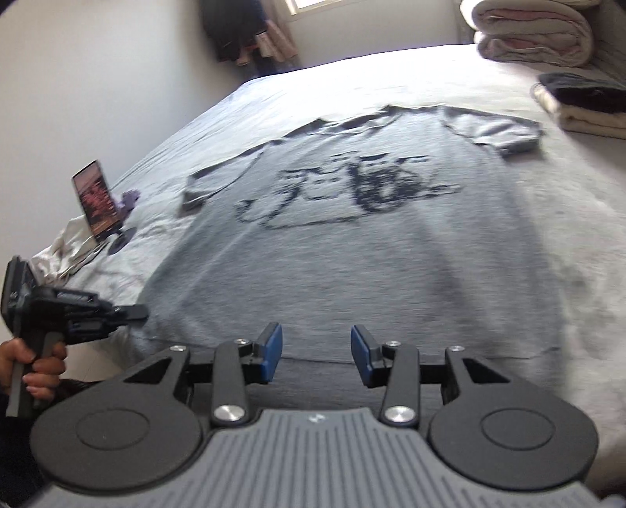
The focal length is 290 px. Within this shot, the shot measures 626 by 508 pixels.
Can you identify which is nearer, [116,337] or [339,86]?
[116,337]

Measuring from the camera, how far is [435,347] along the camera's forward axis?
18.2 cm

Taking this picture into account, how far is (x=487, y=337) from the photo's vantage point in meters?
0.176

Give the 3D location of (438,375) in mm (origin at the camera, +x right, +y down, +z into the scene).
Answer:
(40, 37, 82)

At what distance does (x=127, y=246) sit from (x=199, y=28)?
2.378 meters

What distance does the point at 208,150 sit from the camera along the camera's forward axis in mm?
752

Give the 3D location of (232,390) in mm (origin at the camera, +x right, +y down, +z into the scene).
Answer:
(-20, 32, 65)

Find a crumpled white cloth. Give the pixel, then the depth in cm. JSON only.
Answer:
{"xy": [66, 249], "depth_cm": 58.1}

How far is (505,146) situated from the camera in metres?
0.321

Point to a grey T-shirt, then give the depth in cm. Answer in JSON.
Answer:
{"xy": [352, 235], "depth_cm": 29.6}

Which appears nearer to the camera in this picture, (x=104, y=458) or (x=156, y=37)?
(x=104, y=458)

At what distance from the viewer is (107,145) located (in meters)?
1.332

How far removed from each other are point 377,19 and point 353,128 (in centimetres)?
216.3

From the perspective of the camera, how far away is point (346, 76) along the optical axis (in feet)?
3.074

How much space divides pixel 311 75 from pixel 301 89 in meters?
0.298

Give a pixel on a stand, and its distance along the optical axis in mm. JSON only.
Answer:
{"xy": [122, 242], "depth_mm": 528}

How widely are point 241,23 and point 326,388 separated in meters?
2.595

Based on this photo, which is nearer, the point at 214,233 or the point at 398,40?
the point at 214,233

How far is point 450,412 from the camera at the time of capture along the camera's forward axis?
52 millimetres

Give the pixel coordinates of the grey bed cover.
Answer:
(567, 219)

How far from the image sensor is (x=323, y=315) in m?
0.238
